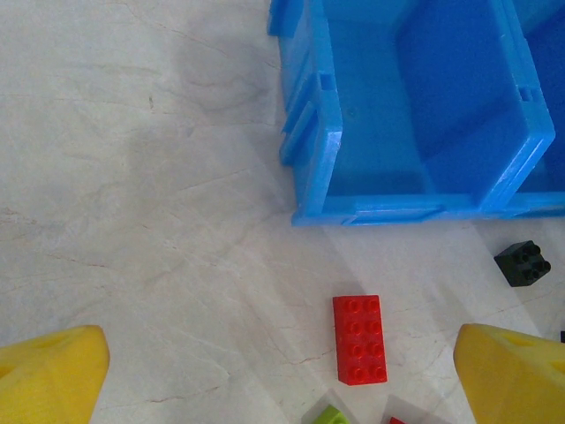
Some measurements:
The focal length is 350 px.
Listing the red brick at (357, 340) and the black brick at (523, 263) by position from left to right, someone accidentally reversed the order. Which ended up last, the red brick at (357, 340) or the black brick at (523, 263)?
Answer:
the red brick
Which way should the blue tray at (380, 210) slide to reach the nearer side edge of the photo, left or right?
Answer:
right
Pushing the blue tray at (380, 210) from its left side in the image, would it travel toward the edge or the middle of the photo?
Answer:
the edge
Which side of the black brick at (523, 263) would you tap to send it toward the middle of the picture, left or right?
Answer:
right
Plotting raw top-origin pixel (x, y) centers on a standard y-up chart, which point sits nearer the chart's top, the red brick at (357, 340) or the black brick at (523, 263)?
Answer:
the red brick
